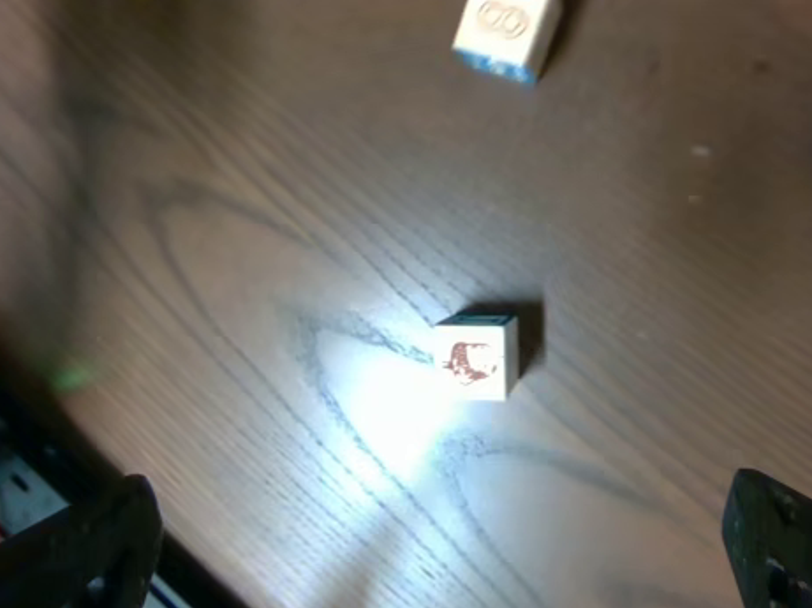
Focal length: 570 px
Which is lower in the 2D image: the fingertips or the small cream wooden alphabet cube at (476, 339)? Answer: The fingertips.
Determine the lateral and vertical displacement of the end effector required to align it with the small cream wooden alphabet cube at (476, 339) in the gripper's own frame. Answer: Right: 18mm, then down: 33mm.
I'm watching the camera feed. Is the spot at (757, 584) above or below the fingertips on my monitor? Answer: Below.
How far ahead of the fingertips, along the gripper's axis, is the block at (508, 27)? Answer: 161mm.
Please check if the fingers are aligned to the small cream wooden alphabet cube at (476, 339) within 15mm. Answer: No.
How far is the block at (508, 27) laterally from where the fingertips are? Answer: Right: 28mm.
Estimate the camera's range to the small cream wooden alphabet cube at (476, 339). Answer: 228mm.
